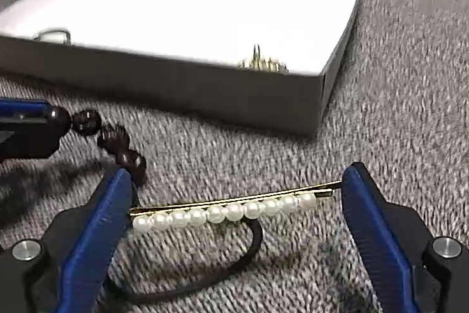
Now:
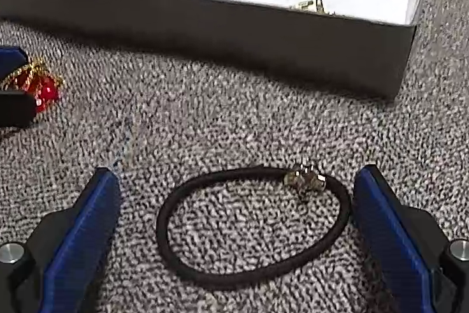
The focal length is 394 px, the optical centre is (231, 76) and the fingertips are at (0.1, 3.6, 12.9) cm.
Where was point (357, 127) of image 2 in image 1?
[276, 165]
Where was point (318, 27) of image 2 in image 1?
[241, 78]
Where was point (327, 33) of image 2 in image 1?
[248, 83]
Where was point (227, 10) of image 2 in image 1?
[168, 63]
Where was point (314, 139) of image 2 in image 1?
[236, 178]
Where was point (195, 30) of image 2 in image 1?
[142, 81]
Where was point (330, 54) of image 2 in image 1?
[251, 102]
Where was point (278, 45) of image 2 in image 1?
[208, 95]
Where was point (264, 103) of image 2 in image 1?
[195, 147]
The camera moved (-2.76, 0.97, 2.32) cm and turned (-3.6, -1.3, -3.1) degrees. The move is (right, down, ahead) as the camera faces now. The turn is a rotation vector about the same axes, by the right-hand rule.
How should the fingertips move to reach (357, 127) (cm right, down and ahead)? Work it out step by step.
Same point in image 1: (276, 165)
Lens distortion: small
Corrected for the turn = (276, 165) rotated by (3.6, 1.3, 3.1) degrees = (280, 142)
Shift in x = 280 − 357 = -77 px
Pixels from centre = 280 − 231 = 49 px
Depth = (focal length × move right − pixels from centre × move ahead) / shift = (394 × (-2.76) − 49 × 2.32) / (-77) = (-1087.44 − 113.68) / (-77) = -1201.12 / (-77) = 15.6 cm
Right of the camera ≈ 5.2 cm
Down from the camera ≈ 2.1 cm
From the fingertips = (right, down, depth) − fingertips = (5.2, 2.1, 15.6) − (0.1, 3.6, 12.9) = (5.1, -1.5, 2.7) cm
Between the fingers? no
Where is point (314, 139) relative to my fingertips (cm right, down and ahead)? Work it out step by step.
Same point in image 1: (236, 178)
Lens distortion: small
Corrected for the turn = (236, 178) rotated by (3.6, 1.3, 3.1) degrees = (240, 152)
Shift in x = 240 − 314 = -74 px
Pixels from centre = 240 − 231 = 9 px
Depth = (focal length × move right − pixels from centre × move ahead) / shift = (394 × (-2.76) − 9 × 2.32) / (-74) = (-1087.44 − 20.88) / (-74) = -1108.32 / (-74) = 15.0 cm
Right of the camera = (x − centre x) × depth / focal length = (314 − 231) × 15.0 / 394 = 3.2 cm
Down from the camera = (y − centre y) × depth / focal length = (139 − 76) × 15.0 / 394 = 2.4 cm
From the fingertips = (right, down, depth) − fingertips = (3.2, 2.4, 15.0) − (0.1, 3.6, 12.9) = (3.1, -1.2, 2.1) cm
Between the fingers? no
